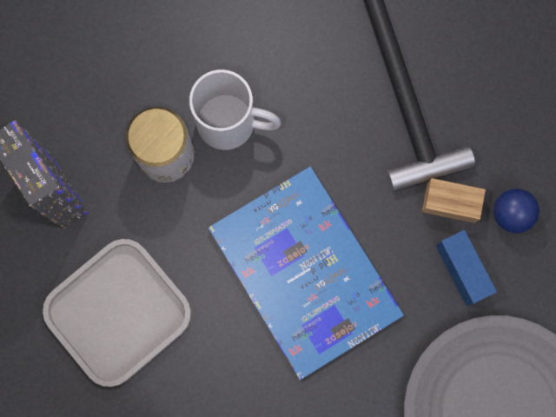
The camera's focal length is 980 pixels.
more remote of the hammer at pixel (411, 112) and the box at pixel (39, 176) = The hammer.
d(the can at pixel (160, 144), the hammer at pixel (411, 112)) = 0.3 meters.
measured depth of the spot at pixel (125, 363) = 1.2 meters.
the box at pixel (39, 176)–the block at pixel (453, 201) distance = 0.5 meters.
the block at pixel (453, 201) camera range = 1.2 meters.
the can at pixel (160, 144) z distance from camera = 1.2 meters.
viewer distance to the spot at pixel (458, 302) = 1.3 meters.
